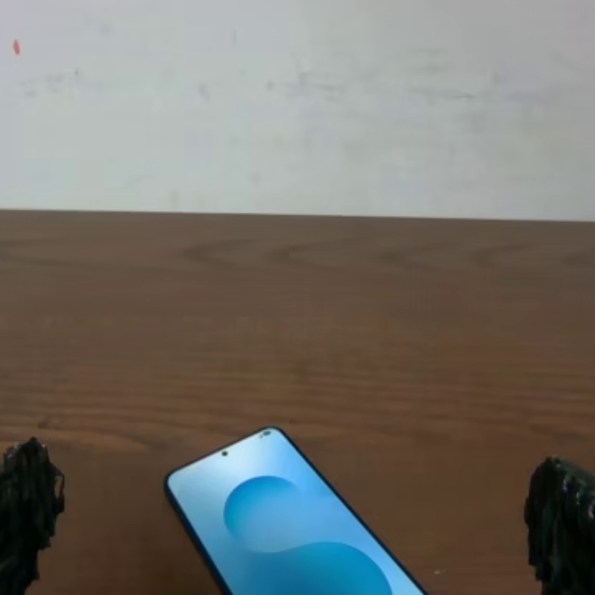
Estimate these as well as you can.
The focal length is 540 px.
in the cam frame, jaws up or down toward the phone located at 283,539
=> down
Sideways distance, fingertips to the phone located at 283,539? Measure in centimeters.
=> left 0.4
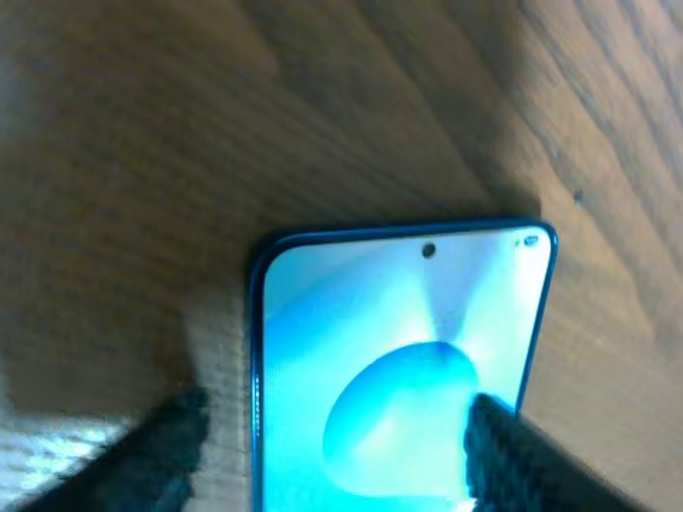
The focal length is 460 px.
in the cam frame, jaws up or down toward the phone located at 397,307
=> up
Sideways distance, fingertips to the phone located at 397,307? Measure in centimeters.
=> right 1.5
